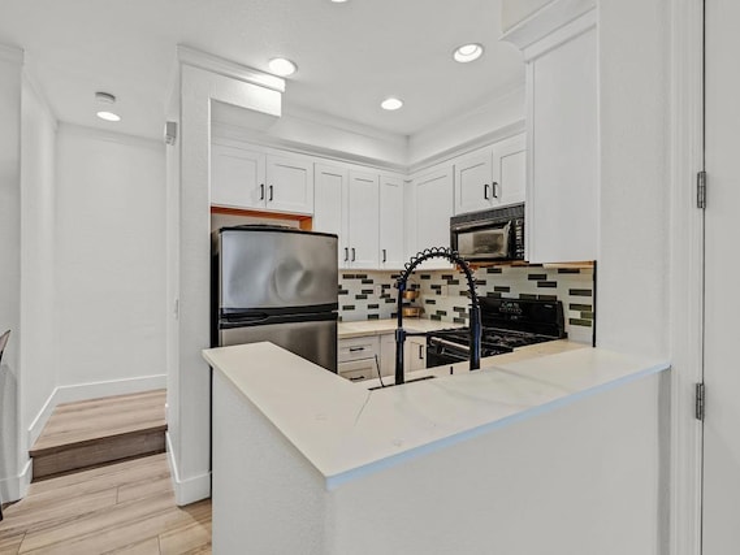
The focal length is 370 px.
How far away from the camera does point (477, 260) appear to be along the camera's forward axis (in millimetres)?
2664

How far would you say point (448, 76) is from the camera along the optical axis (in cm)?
243

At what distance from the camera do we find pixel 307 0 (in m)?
1.70

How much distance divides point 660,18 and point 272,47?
69.3 inches

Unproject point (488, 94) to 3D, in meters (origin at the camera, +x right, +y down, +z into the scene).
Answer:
(0.84, -1.32, 2.69)

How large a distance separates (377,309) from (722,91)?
304 centimetres

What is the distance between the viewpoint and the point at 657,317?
1111 mm

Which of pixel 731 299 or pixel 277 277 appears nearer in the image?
pixel 731 299

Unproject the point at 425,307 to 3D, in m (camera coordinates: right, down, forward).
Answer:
(0.58, 0.31, 3.88)

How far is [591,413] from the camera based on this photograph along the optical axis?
2.97ft

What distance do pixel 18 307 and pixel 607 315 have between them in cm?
291

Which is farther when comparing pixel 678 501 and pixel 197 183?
pixel 197 183

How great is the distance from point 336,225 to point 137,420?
2.20 metres

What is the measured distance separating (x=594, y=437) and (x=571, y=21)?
1537 mm

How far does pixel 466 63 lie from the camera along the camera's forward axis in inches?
89.8

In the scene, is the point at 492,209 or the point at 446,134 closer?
the point at 492,209

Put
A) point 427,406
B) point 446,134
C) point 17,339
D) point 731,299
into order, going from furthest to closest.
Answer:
point 446,134, point 17,339, point 731,299, point 427,406

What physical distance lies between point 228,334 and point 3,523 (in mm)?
1505

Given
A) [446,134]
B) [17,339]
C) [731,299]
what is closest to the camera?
[731,299]

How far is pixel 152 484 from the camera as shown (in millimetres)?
2268

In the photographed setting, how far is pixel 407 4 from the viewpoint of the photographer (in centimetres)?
176

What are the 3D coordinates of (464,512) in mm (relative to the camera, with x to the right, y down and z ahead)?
(172, 431, 683)

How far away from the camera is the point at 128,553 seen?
1711mm
